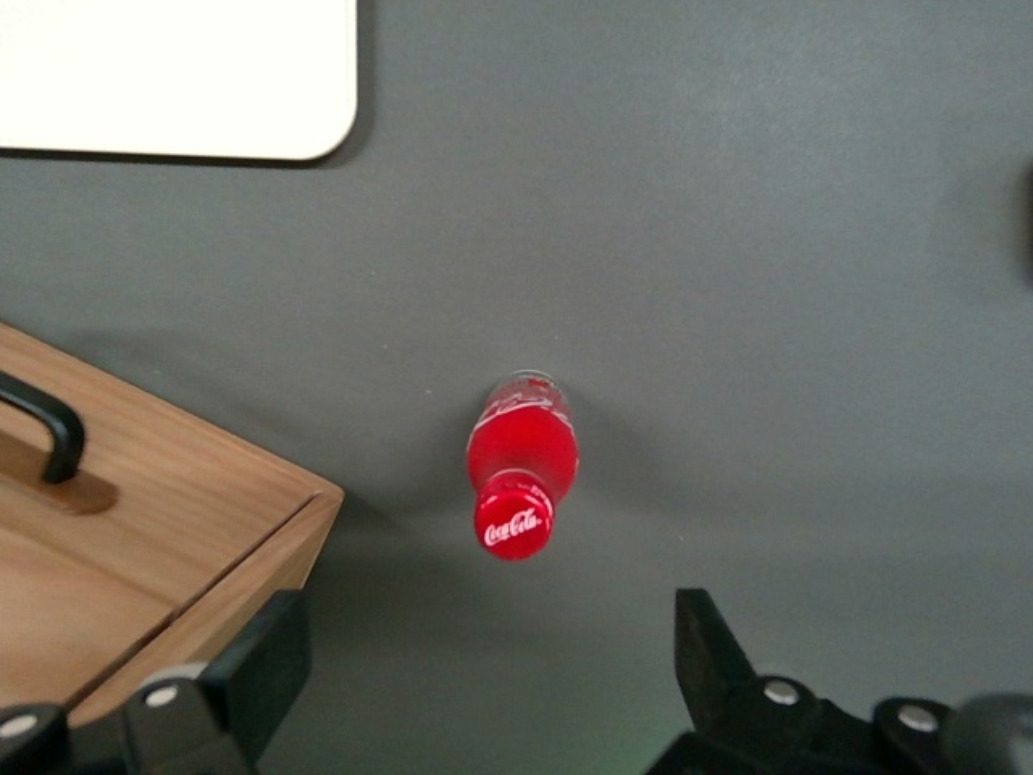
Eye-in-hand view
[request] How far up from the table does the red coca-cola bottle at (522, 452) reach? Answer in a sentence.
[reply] The red coca-cola bottle at (522, 452) rises 18.5 cm from the table.
